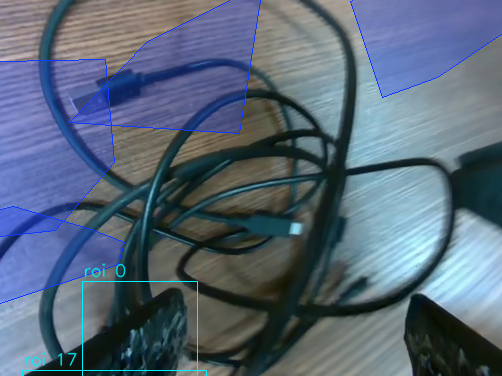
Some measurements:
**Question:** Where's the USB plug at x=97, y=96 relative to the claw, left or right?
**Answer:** Left.

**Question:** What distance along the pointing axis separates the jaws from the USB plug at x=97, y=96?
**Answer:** 8.8 cm.

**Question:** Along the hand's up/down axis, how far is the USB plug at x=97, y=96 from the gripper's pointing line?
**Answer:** 4.2 cm up.

